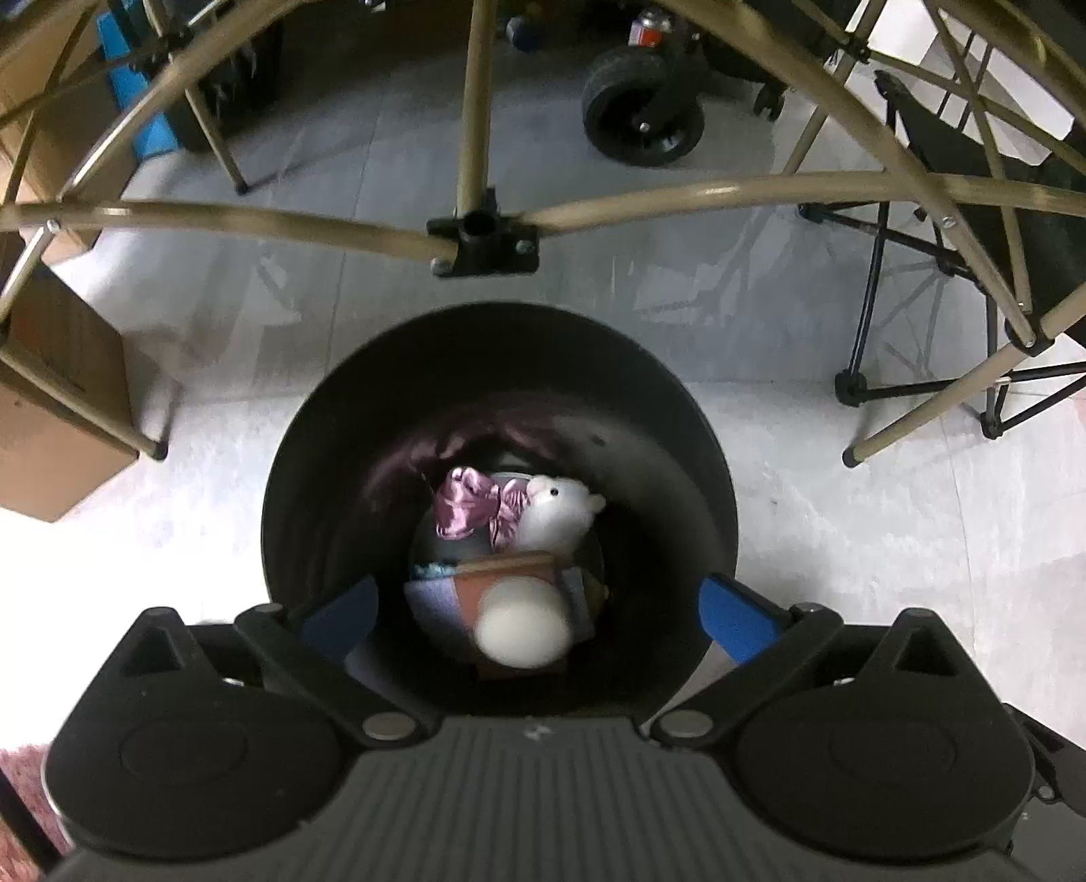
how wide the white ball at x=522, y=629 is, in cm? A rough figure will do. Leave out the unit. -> 6
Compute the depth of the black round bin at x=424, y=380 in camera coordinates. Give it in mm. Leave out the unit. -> 294
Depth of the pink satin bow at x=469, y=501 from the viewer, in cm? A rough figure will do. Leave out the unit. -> 43
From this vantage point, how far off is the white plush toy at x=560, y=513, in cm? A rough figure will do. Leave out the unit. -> 41
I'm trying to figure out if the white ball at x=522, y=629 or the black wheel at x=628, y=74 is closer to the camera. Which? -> white ball
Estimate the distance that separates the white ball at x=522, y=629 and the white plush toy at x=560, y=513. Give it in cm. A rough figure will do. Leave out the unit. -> 13
